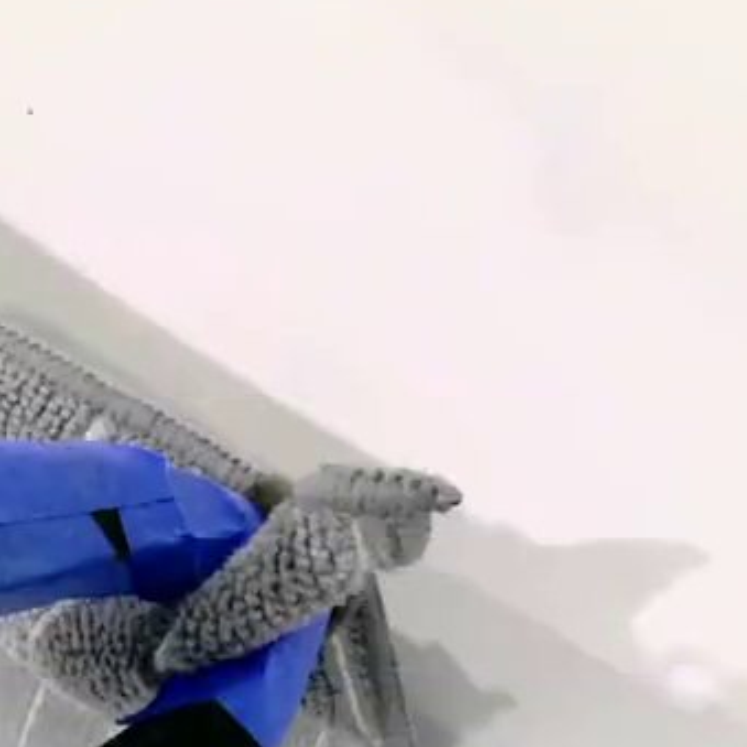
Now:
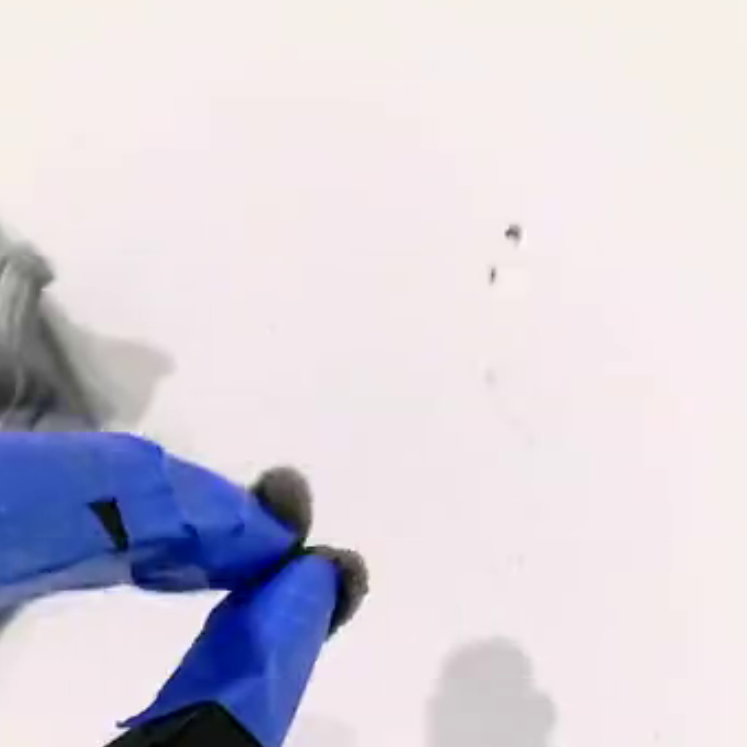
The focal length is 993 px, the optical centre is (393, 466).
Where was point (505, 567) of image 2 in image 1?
out of view
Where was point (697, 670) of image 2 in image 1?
out of view
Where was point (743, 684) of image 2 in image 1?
out of view
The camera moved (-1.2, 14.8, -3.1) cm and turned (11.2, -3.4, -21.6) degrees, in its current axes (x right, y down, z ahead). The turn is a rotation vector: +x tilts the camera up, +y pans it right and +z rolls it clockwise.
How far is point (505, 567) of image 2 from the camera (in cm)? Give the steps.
Same point in image 1: out of view, so can't triangulate
Depth ≈ 20.3 cm
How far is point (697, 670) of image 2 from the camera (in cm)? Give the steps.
Same point in image 1: out of view, so can't triangulate
Depth ≈ 18.2 cm
